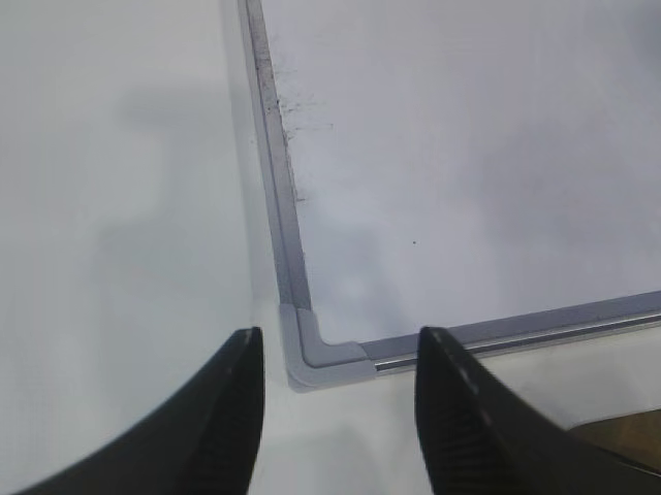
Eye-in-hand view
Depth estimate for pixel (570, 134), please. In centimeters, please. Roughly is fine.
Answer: ~33 cm
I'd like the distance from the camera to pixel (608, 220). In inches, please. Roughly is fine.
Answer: ~12 in
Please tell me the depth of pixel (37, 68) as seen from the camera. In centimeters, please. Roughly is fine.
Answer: ~38 cm
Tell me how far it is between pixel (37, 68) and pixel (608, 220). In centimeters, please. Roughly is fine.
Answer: ~40 cm
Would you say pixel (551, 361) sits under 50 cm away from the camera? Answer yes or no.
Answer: yes
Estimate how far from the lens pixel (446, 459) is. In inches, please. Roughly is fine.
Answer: ~4 in
